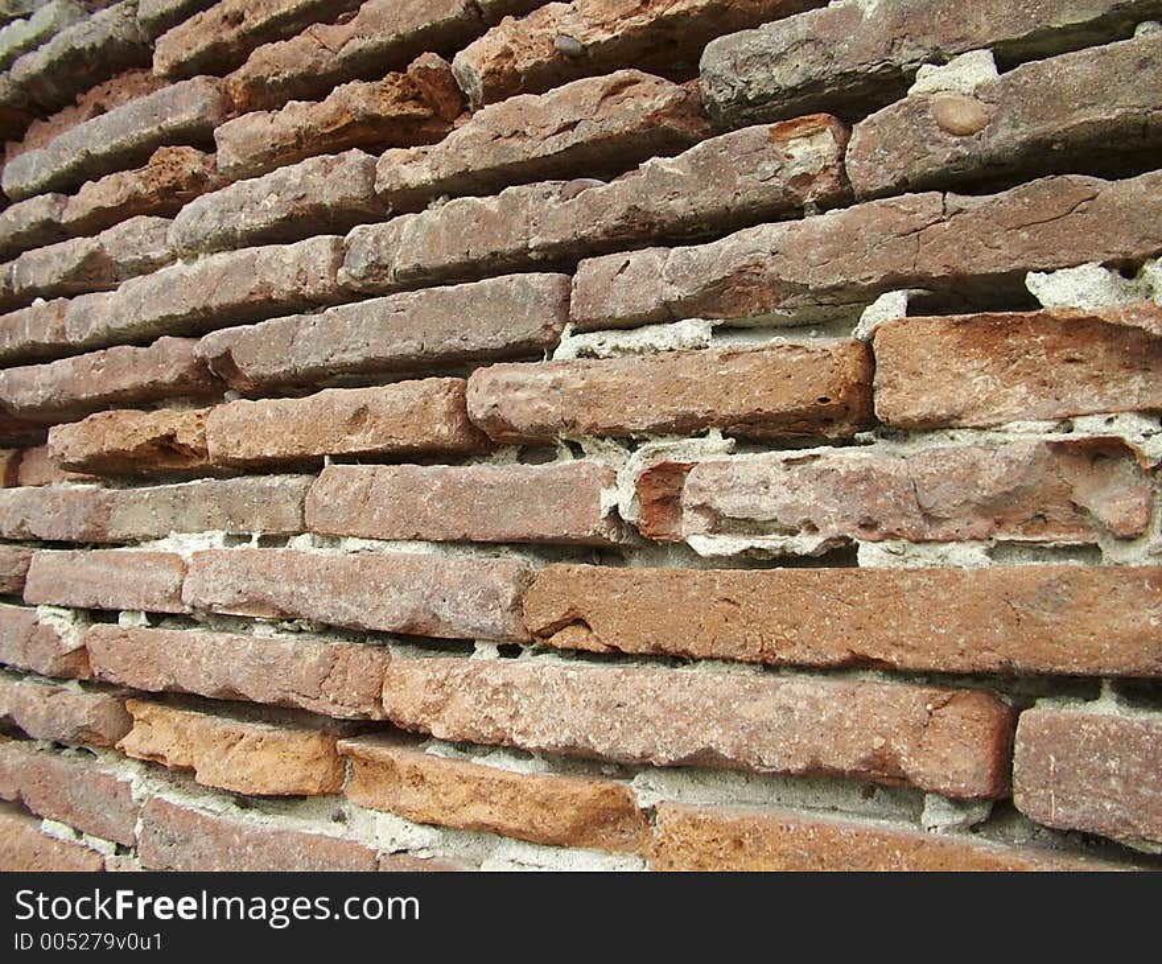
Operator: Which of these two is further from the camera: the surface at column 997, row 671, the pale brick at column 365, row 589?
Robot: The pale brick at column 365, row 589
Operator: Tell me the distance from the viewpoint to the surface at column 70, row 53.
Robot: 35.6 inches
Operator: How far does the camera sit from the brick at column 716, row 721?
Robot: 22.6 inches
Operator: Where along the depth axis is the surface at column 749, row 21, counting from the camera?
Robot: 24.7 inches
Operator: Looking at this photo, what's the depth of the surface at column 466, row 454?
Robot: 26.6 inches
